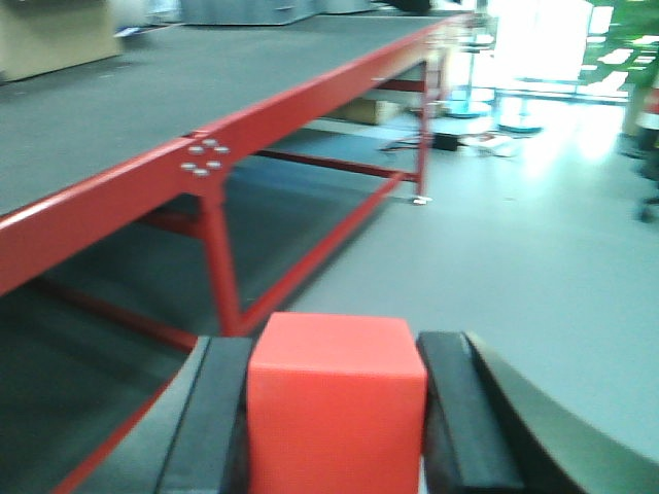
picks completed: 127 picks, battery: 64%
How far are the point at (337, 407) and the red-framed table at (125, 197) from each other? About 88 cm, straight-line.
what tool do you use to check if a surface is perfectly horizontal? A spirit level
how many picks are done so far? 127 picks are done.
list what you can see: A red block, dark gripper fingers, a long red frame with a dark top, bins or boxes on top, a grey floor and some green leaves.
Which is further off, the point at (416, 394) or the point at (322, 226)? My answer is the point at (322, 226).
distance from camera to the red-framed table at (125, 197)? Looks like 90 cm.
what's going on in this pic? A gripper is holding a red block in a room with a long red-framed conveyor or table and a grey floor.
